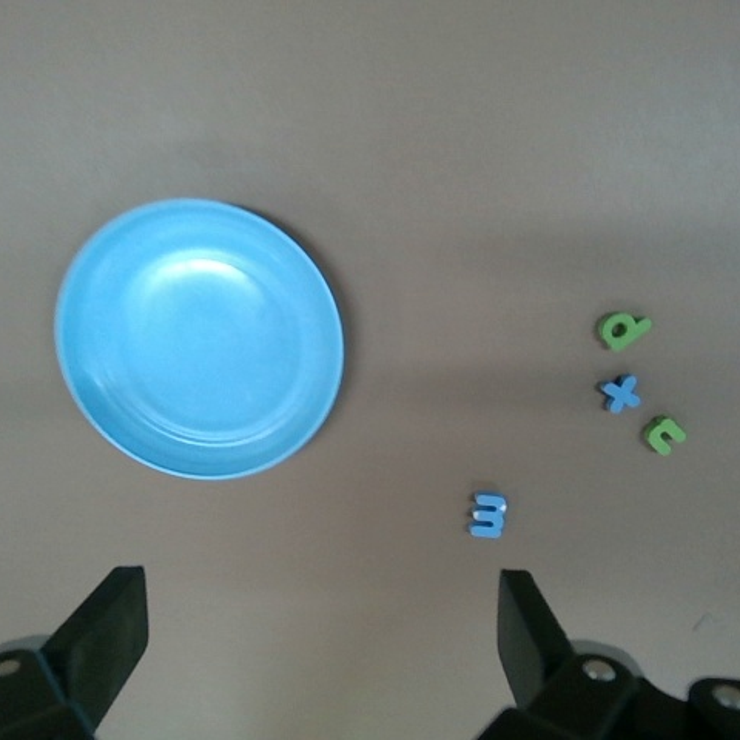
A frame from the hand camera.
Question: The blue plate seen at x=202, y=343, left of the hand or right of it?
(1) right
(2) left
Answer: (2) left

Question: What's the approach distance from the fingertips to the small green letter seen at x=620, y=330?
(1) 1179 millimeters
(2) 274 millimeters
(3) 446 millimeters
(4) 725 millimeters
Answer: (2) 274 millimeters

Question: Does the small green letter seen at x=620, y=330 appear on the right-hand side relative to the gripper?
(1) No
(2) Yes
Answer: (2) Yes

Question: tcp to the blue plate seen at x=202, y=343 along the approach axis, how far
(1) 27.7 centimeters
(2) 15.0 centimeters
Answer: (1) 27.7 centimeters

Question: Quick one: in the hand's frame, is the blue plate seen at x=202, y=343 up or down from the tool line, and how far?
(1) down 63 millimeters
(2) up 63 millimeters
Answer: (2) up 63 millimeters

